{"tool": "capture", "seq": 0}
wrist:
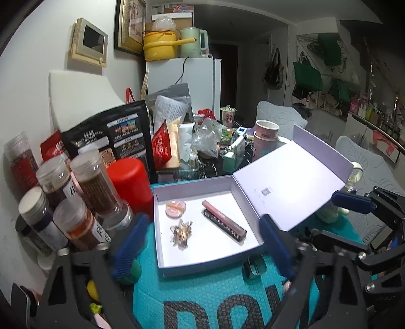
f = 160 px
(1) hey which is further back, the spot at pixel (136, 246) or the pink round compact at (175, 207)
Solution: The pink round compact at (175, 207).
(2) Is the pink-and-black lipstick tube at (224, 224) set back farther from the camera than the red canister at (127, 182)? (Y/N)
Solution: Y.
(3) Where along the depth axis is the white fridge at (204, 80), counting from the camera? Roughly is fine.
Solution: 0.93 meters.
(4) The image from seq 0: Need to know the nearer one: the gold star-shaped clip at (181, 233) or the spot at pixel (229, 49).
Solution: The gold star-shaped clip at (181, 233).
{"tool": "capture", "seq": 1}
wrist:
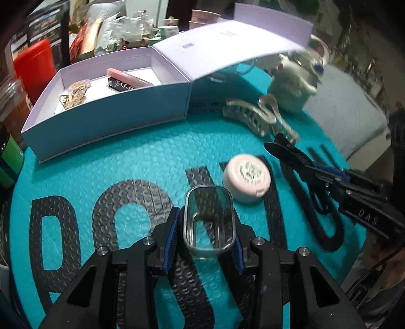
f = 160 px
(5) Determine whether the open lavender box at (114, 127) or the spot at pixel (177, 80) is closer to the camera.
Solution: The open lavender box at (114, 127).
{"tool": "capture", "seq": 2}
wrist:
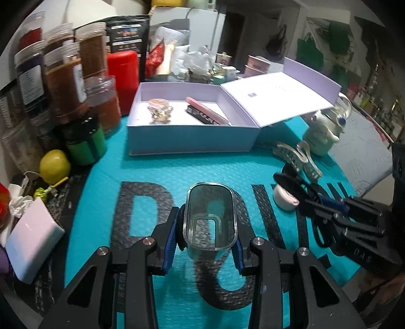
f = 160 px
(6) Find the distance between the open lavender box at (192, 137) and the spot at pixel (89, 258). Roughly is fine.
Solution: 0.22 meters.
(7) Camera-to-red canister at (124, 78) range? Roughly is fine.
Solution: 0.26 meters.
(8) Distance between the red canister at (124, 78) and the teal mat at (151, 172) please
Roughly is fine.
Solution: 0.22 meters.
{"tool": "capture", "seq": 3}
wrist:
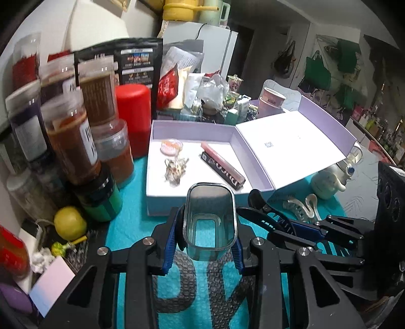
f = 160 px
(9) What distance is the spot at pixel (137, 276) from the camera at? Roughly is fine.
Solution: 0.05 meters.
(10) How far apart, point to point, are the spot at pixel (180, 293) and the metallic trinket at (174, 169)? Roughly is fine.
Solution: 0.21 meters.
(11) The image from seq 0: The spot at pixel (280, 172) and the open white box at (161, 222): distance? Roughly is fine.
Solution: 0.33 meters.
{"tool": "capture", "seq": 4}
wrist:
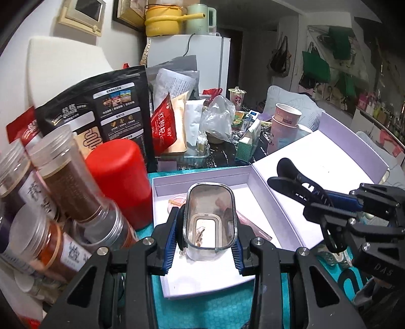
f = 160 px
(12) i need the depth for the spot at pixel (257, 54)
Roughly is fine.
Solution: 2.24 meters.
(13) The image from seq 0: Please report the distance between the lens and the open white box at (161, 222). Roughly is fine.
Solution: 0.36 meters.
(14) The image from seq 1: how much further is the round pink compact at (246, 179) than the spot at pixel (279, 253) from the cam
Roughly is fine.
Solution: 0.08 meters.
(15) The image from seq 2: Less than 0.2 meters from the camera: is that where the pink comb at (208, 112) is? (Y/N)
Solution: N.
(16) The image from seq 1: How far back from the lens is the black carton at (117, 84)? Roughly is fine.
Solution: 0.21 meters.
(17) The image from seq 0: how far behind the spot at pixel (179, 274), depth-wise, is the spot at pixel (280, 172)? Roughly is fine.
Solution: 0.11 meters.
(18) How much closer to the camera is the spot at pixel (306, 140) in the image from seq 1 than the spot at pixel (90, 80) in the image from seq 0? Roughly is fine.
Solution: 0.11 meters.
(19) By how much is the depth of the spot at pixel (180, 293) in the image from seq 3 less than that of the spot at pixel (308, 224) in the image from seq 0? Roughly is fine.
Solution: 0.18 meters.
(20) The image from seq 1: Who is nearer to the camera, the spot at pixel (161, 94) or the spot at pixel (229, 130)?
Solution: The spot at pixel (161, 94).
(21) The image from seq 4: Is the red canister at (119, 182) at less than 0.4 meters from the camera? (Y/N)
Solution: Y.
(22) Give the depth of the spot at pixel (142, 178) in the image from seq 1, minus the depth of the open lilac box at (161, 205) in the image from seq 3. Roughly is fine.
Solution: -0.08 meters.
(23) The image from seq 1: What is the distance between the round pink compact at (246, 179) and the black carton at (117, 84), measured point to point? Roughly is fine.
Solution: 0.25 meters.
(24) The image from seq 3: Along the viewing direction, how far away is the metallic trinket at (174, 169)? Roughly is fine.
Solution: 0.29 meters.
